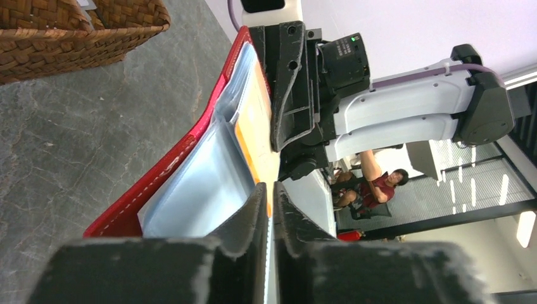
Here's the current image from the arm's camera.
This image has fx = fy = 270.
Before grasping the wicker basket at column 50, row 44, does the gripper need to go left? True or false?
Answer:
true
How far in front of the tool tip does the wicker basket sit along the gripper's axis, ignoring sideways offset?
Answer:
0.08 metres
